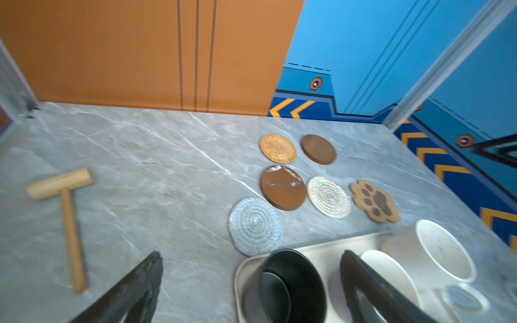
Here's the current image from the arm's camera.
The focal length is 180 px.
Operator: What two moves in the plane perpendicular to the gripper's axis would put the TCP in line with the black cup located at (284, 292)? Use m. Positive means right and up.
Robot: (0.053, -0.214)
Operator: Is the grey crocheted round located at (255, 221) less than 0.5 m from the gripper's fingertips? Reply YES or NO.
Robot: YES
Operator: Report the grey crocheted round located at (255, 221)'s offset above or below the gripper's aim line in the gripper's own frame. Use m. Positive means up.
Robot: -0.167
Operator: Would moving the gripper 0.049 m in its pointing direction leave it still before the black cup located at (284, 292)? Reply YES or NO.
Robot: YES
